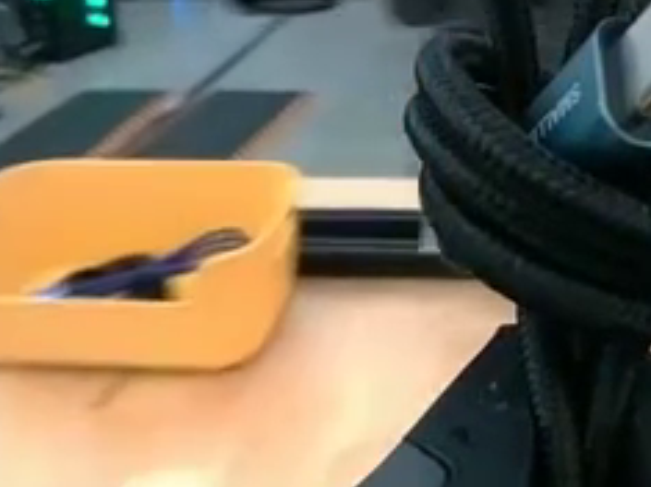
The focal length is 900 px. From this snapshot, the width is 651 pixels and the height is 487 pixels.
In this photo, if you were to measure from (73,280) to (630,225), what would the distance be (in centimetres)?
52.7

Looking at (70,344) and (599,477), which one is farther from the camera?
(70,344)

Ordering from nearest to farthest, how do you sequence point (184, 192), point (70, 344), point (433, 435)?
point (433, 435) → point (70, 344) → point (184, 192)

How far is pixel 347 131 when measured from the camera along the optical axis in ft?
11.291

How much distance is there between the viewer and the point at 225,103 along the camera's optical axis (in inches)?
152.85

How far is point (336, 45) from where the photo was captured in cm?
468.4

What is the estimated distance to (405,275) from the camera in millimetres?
610

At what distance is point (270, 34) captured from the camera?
4.974 m

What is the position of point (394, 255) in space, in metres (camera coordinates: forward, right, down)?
(0.609, 0.049, 0.008)

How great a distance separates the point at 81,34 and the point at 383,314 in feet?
15.072

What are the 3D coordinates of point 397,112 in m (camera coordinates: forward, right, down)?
(3.619, 0.300, -0.531)

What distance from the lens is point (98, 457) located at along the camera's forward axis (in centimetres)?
47.2

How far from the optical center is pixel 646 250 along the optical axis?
0.078 metres

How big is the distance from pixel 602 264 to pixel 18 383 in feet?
1.663

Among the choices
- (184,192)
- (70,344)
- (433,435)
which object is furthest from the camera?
(184,192)

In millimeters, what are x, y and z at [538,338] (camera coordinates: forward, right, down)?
(83, 20, 9)

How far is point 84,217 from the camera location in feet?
2.072

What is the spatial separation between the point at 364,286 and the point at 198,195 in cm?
12.5

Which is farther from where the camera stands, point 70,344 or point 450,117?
point 70,344

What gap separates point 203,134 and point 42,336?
3.080 meters

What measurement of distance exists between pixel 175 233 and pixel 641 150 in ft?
1.844

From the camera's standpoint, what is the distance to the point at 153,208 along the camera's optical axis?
0.623 meters
